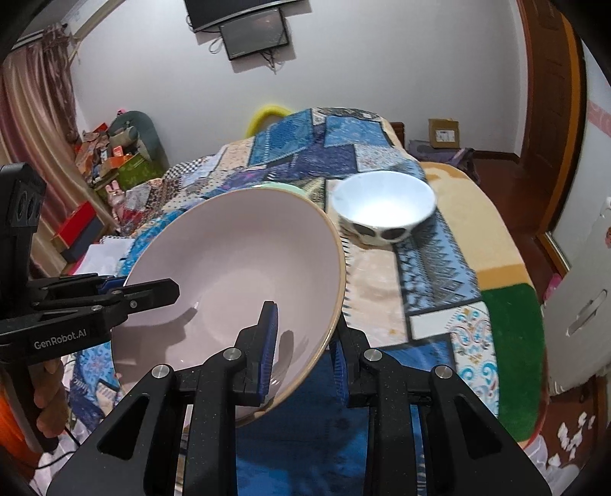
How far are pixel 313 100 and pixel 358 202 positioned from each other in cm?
136.0

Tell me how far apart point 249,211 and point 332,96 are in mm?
1545

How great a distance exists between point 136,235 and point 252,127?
1.130 metres

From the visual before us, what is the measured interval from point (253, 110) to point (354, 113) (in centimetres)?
97.7

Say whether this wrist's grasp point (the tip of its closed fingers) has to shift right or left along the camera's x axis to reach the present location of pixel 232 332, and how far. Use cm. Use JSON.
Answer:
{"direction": "left", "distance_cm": 4.6}

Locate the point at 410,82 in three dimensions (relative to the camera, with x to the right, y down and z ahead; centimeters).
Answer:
(75.6, -115.8, 114.7)

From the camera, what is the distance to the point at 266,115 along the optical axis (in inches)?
55.25

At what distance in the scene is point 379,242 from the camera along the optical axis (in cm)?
28.8

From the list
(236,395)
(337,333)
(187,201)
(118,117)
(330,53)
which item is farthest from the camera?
(118,117)

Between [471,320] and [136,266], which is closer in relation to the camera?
[136,266]

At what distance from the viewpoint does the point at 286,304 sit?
0.145 metres

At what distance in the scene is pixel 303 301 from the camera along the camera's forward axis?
13.3cm

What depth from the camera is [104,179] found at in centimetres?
120.5

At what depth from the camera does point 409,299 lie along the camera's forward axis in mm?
225

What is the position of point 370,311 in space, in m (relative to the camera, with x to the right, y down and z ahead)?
(0.074, 0.060, 0.233)

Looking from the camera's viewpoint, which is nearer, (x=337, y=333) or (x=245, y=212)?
(x=337, y=333)

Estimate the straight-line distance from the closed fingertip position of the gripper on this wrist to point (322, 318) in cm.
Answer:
2.5

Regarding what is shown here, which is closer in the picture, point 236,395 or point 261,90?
point 236,395

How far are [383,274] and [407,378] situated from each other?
197 mm

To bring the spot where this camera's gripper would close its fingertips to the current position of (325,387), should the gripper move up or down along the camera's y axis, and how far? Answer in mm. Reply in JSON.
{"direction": "down", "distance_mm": 82}

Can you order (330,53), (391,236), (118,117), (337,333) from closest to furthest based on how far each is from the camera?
(337,333)
(391,236)
(330,53)
(118,117)

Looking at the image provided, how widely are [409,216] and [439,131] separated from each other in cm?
128.5

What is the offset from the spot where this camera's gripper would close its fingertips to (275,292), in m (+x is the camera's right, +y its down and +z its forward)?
(-0.017, -0.011, 0.027)

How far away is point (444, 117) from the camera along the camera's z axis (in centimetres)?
129.0

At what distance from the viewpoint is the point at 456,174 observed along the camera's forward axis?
313mm

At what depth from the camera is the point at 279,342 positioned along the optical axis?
13.3 cm

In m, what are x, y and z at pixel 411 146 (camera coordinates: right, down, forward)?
(0.751, -0.711, 1.325)
